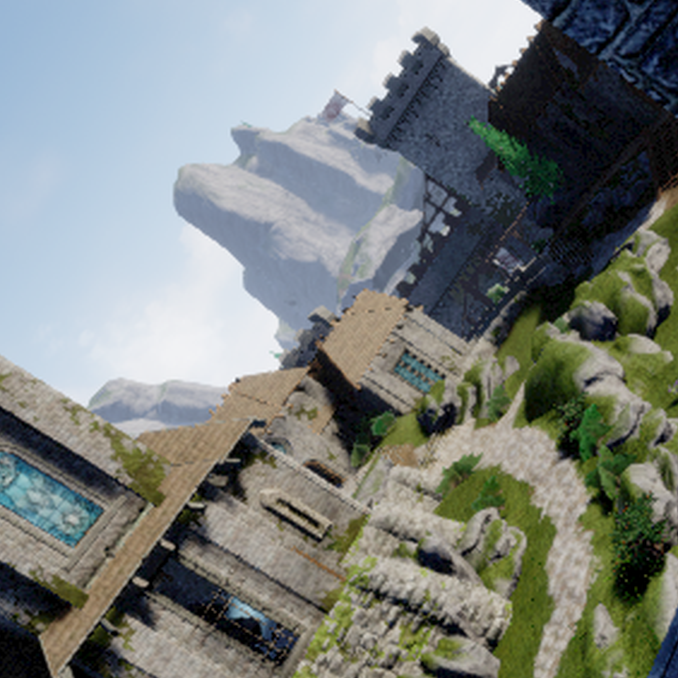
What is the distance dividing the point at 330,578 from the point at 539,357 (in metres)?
15.0

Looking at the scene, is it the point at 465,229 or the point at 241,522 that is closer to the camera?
the point at 241,522

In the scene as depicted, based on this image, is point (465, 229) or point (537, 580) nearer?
point (537, 580)

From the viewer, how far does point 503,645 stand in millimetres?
24365

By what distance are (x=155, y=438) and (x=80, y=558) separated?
680 cm

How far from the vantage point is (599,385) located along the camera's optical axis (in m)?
29.5

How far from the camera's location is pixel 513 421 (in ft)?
123

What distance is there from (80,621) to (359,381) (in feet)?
90.2

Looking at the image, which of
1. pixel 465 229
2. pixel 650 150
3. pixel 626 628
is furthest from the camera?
pixel 465 229

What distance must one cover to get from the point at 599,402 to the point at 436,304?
4816 cm

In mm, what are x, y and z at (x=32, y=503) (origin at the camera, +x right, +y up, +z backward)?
(-8593, -4735, -25113)

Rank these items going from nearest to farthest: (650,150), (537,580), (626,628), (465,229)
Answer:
1. (626,628)
2. (537,580)
3. (650,150)
4. (465,229)

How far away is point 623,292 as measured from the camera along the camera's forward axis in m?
35.3

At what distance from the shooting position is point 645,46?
4.89m

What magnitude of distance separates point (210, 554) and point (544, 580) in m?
10.5

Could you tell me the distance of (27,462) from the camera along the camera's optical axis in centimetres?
2551

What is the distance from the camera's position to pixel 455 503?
3586 cm

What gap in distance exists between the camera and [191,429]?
30771mm

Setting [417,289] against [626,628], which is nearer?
[626,628]

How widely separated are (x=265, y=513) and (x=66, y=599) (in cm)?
744

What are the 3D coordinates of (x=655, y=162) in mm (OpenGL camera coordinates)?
(18200, 10159, -41024)

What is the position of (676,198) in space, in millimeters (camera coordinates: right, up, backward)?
(18186, 7559, -38265)

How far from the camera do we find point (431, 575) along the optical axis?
2578 cm
